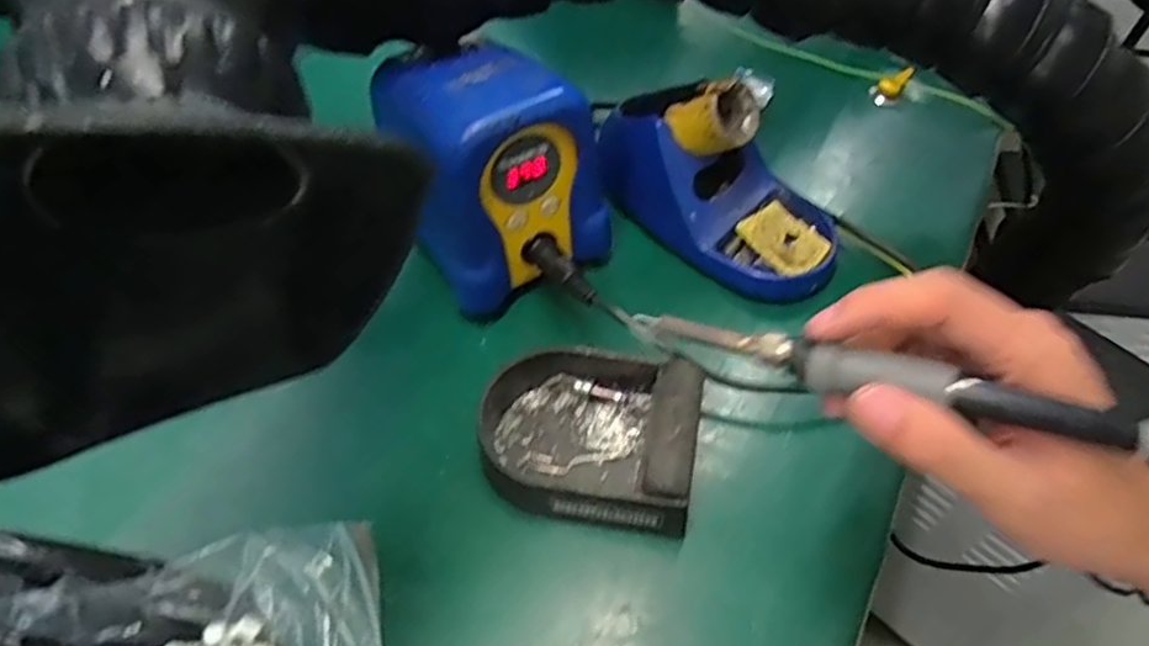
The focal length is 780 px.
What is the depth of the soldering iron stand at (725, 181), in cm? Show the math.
Edges: (665, 87), (765, 303)
True size ≈ 13.3 cm
Size in the image = √((765 − 665)² + (303 − 87)²) = 238 px
Distance = focal length × true size ÷ size in the image = 780 × 13.3 ÷ 238 = 43.6 cm
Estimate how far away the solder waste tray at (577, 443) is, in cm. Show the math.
Edges: (477, 440), (697, 440)
True size ≈ 10.2 cm
Size in the image = 697 − 477 = 220 px
Distance = focal length × true size ÷ size in the image = 780 × 10.2 ÷ 220 = 36.2 cm
